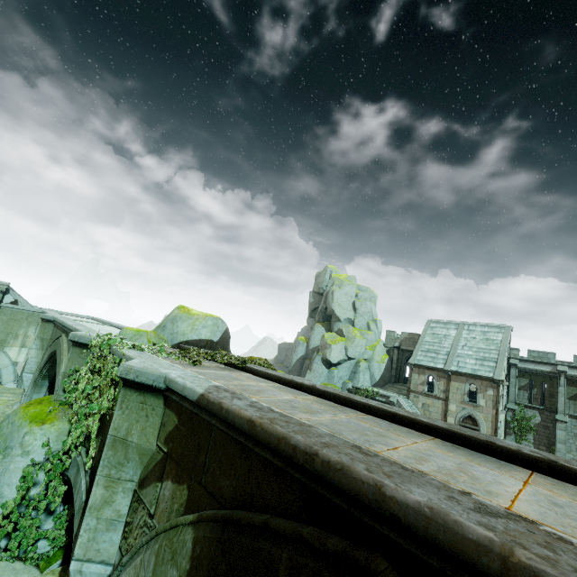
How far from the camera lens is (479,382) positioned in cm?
2850

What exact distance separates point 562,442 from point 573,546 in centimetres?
3603

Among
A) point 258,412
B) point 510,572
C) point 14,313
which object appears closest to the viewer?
point 510,572

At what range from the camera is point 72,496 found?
23.7 feet

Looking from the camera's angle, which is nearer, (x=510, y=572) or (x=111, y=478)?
(x=510, y=572)

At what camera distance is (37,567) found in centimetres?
643

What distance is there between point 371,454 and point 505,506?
53.2 inches

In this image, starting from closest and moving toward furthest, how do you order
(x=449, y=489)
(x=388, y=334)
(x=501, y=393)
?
(x=449, y=489)
(x=501, y=393)
(x=388, y=334)

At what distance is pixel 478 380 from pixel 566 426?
785 cm

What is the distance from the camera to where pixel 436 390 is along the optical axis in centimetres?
3084

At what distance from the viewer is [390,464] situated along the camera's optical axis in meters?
2.54

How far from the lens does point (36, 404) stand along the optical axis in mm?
8086

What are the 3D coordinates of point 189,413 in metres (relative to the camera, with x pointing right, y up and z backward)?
(-1.47, -1.86, -4.29)

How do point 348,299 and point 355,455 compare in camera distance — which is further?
point 348,299

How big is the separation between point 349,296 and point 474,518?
42323mm

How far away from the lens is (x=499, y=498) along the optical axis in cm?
288

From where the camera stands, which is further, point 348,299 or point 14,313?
point 348,299

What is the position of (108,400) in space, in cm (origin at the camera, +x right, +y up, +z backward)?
(-420, -262, -673)

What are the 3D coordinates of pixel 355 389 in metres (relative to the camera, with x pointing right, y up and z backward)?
(8.00, -11.97, -34.34)

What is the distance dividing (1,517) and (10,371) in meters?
16.3

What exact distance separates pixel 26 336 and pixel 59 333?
26.8ft

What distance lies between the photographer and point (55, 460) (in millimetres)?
6863

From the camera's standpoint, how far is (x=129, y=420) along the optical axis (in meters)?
4.93
